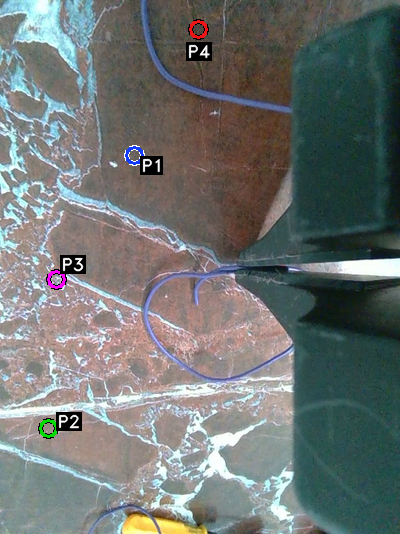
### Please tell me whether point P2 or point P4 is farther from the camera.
Looks like point P2.

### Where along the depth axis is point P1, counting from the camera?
13 centimetres or so.

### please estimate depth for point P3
I'd estimate 15 centimetres.

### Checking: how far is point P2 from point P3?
About 11 centimetres, straight-line.

